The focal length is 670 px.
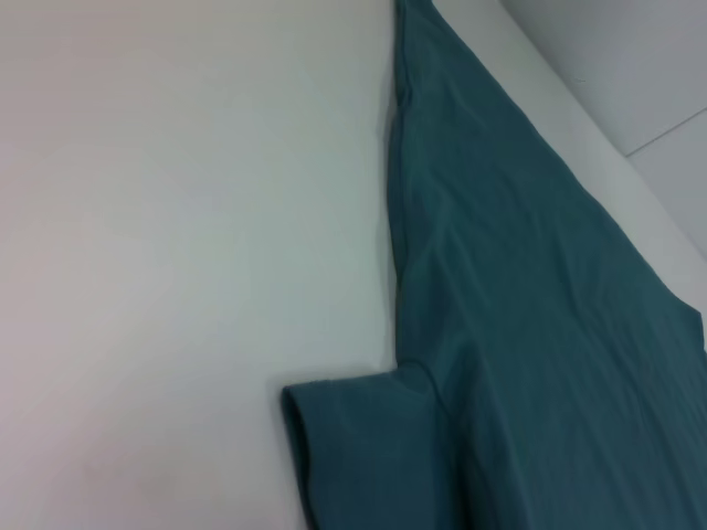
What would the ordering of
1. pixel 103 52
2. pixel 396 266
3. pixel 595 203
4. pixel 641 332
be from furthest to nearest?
1. pixel 595 203
2. pixel 641 332
3. pixel 396 266
4. pixel 103 52

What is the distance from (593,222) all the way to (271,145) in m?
0.463

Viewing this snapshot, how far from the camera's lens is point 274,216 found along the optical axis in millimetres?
271

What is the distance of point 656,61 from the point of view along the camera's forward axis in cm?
90.8

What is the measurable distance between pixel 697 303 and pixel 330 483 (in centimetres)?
81.8

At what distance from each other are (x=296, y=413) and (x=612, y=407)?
1.004ft

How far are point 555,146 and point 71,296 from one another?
62.8 centimetres

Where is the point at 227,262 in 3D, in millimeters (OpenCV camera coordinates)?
(-42, -3, 236)

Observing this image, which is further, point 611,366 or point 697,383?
point 697,383

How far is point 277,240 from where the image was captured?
0.266m

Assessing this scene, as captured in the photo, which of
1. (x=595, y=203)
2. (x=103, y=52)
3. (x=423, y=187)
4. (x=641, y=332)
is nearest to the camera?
(x=103, y=52)

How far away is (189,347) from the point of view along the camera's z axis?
20.5cm

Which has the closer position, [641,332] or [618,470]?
[618,470]

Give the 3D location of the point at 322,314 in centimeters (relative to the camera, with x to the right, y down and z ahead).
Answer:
(-0.9, 1.7, 26.4)

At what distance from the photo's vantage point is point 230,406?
20.5 centimetres

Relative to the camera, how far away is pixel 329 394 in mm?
238

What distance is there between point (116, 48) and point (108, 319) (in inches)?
4.50

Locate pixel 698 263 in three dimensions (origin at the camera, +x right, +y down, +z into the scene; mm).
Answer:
(548, -10, 1057)

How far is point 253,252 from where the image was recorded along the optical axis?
0.250m

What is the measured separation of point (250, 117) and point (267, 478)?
0.159 meters

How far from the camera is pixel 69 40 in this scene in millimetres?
231

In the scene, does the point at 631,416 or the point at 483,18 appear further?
the point at 483,18

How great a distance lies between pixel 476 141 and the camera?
51.8 cm
